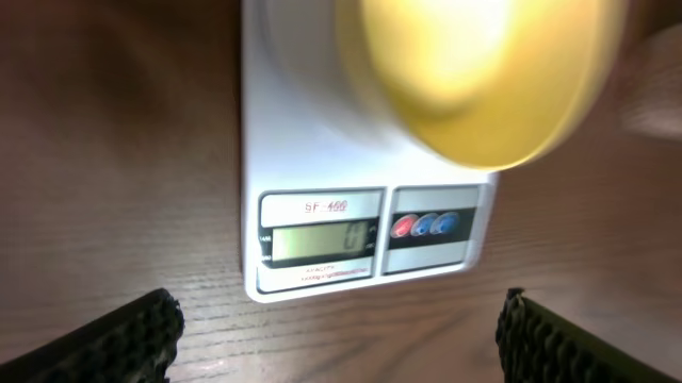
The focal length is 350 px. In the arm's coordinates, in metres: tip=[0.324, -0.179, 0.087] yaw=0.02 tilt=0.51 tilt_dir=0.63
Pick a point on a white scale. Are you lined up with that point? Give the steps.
White scale: at (366, 212)
Going straight down, the gripper lands at: (272, 234)
Gap right in the picture ≈ 0.051 m
Gap up in the picture ≈ 0.007 m
Picture right, in the arm's axes = (cos(yaw), sin(yaw)) = (cos(0.02), sin(0.02)) = (1.000, 0.020)
Picture up, in the arm's axes = (-sin(yaw), cos(yaw)) = (-0.020, 1.000)
Move = gap right × picture right + gap up × picture up = 0.051 × (1.000, 0.020) + 0.007 × (-0.020, 1.000) = (0.051, 0.008) m
Goal = tip + move = (0.324, -0.179) + (0.051, 0.008) = (0.375, -0.171) m
Length of the move = √(0.051² + 0.008²) = 0.052 m
Lined up (within 0.02 m)? 0.052 ≥ 0.02, so no
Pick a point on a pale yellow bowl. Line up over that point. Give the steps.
Pale yellow bowl: at (491, 107)
Going straight down, the gripper lands at: (272, 234)
Gap right in the picture ≈ 0.103 m
Gap up in the picture ≈ 0.062 m
Picture right, in the arm's axes = (cos(yaw), sin(yaw)) = (cos(0.02), sin(0.02)) = (1.000, 0.020)
Picture up, in the arm's axes = (-sin(yaw), cos(yaw)) = (-0.020, 1.000)
Move = gap right × picture right + gap up × picture up = 0.103 × (1.000, 0.020) + 0.062 × (-0.020, 1.000) = (0.102, 0.064) m
Goal = tip + move = (0.324, -0.179) + (0.102, 0.064) = (0.426, -0.115) m
Length of the move = √(0.102² + 0.064²) = 0.120 m
Lined up already (within 0.02 m)? 0.120 ≥ 0.02, so no
